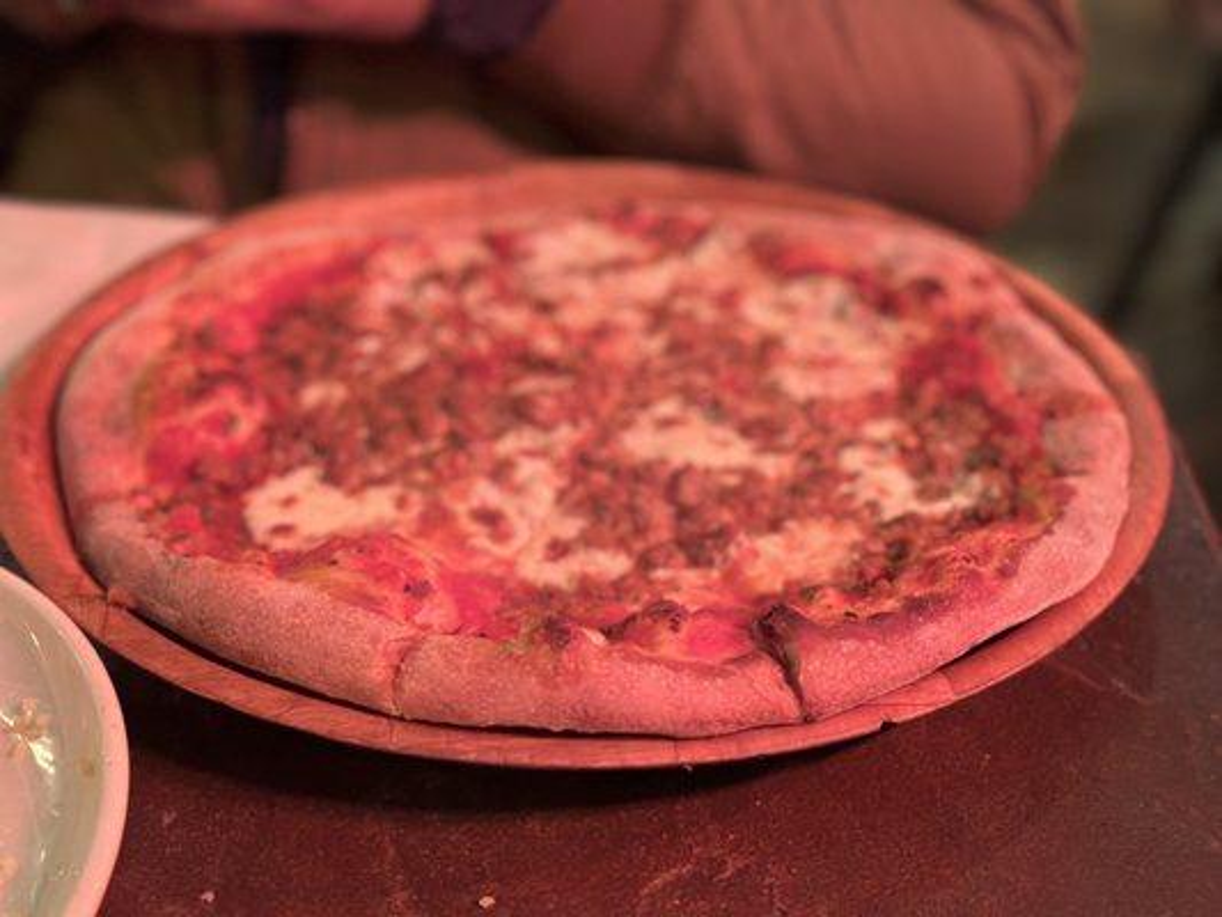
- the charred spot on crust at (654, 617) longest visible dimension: 23 mm
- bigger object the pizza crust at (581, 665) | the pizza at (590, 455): the pizza
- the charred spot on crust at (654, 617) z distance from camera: 537 mm
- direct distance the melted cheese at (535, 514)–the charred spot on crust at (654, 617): 74 mm
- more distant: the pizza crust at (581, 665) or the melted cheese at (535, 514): the melted cheese
